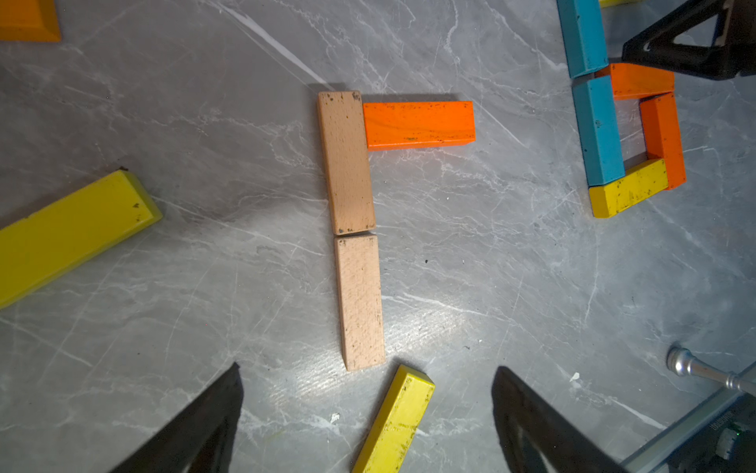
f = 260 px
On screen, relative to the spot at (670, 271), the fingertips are lower.
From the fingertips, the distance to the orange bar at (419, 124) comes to 16.0 cm.
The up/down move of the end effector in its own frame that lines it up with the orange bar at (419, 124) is 6.7 cm up.
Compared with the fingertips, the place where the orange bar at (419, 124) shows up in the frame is higher.
